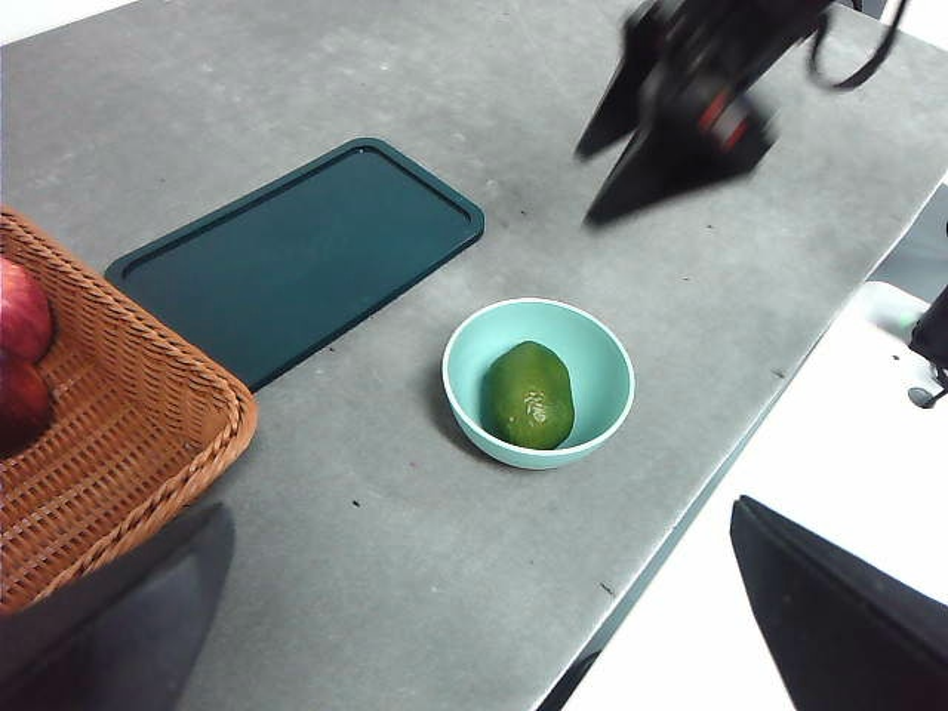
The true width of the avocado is 2.2 in.
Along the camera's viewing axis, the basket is 16.6 in out.
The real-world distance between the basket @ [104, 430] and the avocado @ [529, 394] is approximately 10.4 in.
